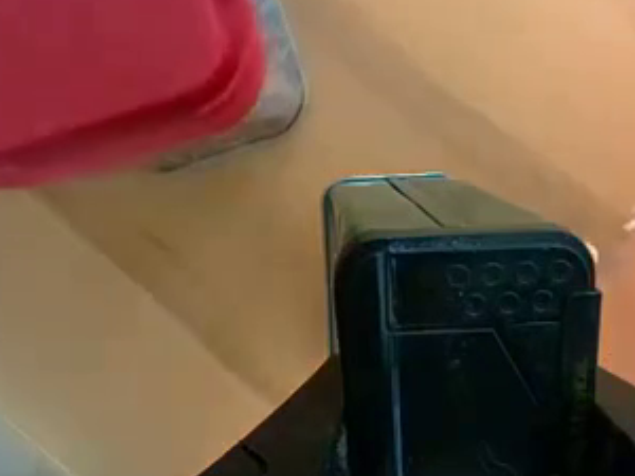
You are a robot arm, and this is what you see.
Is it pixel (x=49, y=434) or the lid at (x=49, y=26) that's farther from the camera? pixel (x=49, y=434)
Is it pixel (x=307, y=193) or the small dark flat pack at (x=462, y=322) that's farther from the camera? pixel (x=307, y=193)
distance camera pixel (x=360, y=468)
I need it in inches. 3.3 inches
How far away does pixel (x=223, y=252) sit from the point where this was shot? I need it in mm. 180 millimetres
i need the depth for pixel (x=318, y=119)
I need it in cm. 17.4 centimetres
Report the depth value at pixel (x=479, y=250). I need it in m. 0.078 metres
